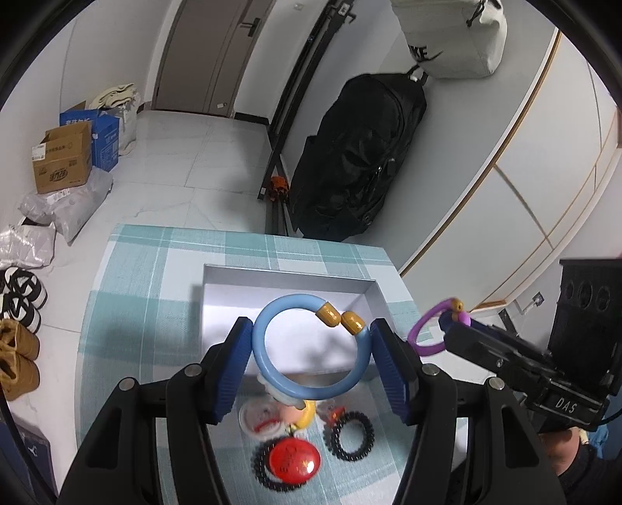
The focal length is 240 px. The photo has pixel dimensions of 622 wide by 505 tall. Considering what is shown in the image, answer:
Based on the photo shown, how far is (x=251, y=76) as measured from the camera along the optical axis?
166.5 centimetres

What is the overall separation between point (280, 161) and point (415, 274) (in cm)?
115.0

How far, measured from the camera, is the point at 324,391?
0.10 meters

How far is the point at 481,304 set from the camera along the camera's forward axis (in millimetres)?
1093

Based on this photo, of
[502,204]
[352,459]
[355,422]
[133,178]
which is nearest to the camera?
[352,459]

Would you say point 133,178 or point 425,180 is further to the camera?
point 133,178

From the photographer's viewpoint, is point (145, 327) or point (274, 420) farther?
point (145, 327)

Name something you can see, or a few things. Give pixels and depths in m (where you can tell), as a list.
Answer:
- white tray [288,272]
- black bag [358,155]: 0.432 m
- red round badge [295,460]: 0.146 m
- small doll charm [295,413]: 0.171 m
- checked cloth [128,311]: 0.184 m
- blue bracelet [272,369]

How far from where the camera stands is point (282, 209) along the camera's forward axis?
3.624 ft

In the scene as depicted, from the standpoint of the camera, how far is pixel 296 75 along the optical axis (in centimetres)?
150.9

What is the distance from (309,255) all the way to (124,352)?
0.27m

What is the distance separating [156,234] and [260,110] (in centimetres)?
228.9

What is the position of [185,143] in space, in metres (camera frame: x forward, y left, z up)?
(1.297, 0.834, 0.811)

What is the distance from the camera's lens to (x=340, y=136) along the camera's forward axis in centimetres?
45.6

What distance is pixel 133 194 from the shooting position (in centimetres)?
84.0

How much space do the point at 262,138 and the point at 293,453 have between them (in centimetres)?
210.1

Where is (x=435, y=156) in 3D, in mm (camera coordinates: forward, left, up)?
(411, -258, 224)

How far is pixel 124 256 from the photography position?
0.22 meters
